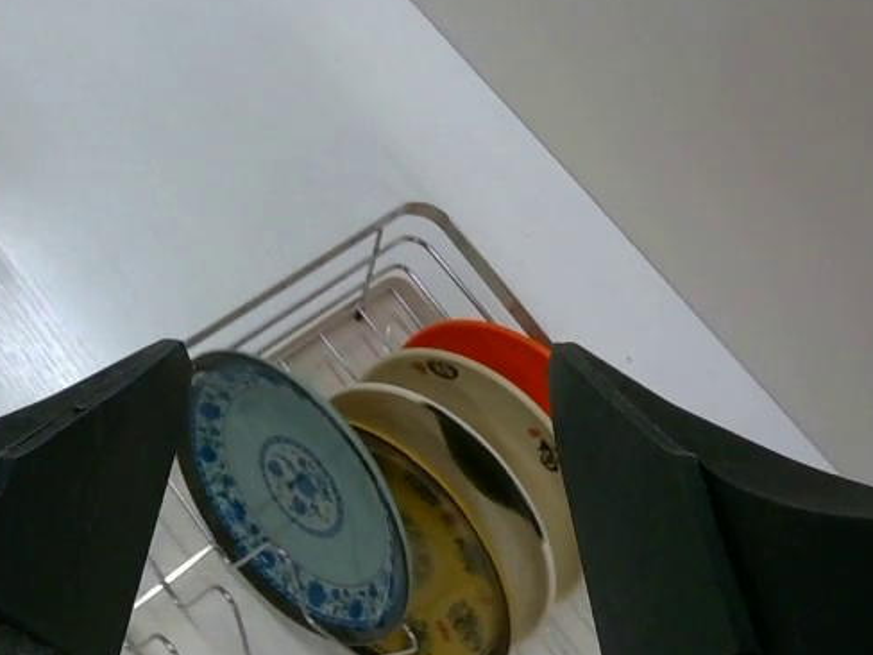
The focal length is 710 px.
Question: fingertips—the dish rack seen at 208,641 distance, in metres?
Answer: Approx. 0.310 m

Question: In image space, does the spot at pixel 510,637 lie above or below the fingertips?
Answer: Below

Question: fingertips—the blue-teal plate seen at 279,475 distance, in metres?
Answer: Approx. 0.203 m

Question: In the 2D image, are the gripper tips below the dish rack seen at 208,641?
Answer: No

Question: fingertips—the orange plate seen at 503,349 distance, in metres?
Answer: Approx. 0.201 m

